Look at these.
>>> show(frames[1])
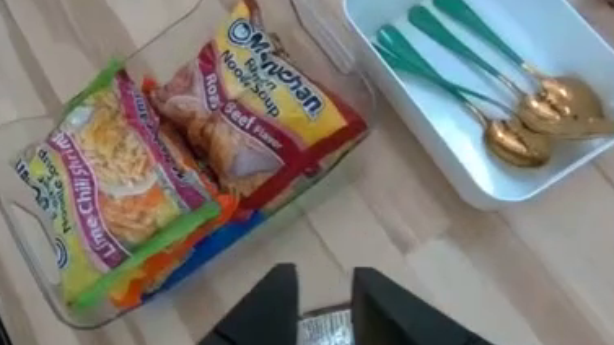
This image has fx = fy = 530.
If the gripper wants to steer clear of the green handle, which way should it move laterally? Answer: left
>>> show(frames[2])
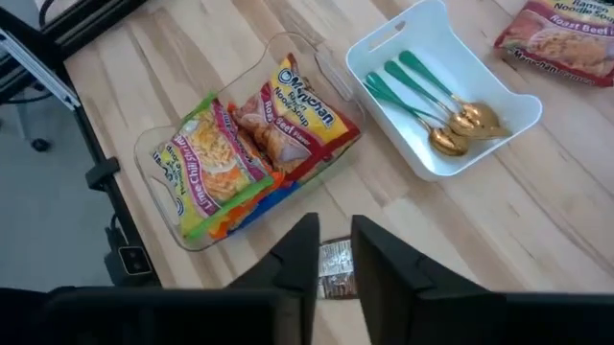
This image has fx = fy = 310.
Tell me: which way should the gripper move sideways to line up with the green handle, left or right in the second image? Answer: right
